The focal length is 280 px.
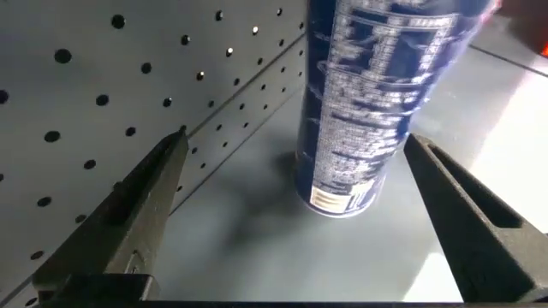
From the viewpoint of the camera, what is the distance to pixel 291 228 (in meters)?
0.206

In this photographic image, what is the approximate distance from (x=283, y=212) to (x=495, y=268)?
0.481 ft

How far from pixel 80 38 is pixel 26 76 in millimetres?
21

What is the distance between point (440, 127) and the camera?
259mm

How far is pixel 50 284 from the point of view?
6.3cm

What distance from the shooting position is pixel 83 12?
0.094m

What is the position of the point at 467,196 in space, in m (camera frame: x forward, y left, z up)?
(0.089, -0.062, -0.013)

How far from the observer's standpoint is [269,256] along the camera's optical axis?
0.640 ft

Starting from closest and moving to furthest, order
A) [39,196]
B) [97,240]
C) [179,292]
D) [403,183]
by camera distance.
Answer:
1. [97,240]
2. [39,196]
3. [179,292]
4. [403,183]

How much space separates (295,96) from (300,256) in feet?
0.450

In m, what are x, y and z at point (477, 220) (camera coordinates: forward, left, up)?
(0.082, -0.060, -0.019)

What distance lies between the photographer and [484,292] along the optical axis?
0.079 meters

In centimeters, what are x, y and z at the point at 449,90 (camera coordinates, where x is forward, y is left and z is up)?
(28.3, -17.7, 6.7)

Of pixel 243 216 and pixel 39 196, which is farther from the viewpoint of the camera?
pixel 243 216

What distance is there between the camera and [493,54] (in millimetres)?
304

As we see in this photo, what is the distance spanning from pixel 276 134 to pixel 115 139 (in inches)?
5.18

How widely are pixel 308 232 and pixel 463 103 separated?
20.6 centimetres

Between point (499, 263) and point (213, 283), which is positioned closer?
point (499, 263)

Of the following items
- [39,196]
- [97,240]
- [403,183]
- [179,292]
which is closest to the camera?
[97,240]

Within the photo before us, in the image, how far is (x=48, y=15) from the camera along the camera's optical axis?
8.7cm

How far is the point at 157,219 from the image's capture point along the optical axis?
96 millimetres

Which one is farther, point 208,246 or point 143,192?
point 208,246
